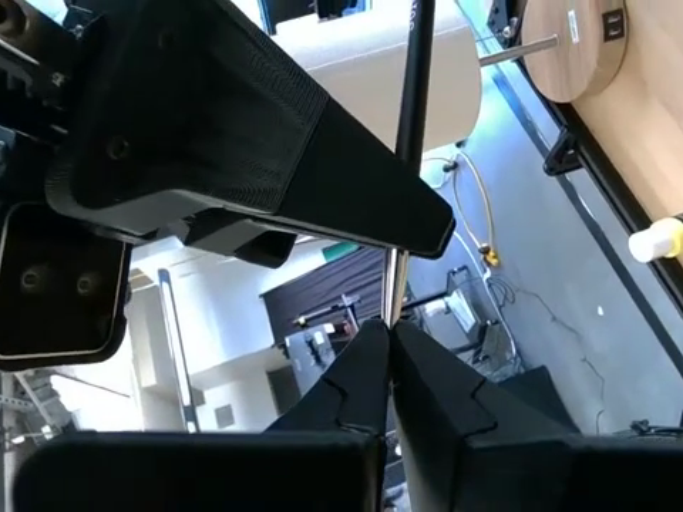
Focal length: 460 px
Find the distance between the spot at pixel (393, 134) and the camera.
0.46 m
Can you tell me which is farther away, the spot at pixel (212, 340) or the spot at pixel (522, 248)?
the spot at pixel (212, 340)
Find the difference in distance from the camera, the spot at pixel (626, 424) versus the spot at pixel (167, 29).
2.01 m
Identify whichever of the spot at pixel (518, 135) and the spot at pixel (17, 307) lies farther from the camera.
the spot at pixel (518, 135)
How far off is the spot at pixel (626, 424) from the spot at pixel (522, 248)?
0.99 m
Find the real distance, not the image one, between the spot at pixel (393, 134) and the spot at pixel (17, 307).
0.40 m
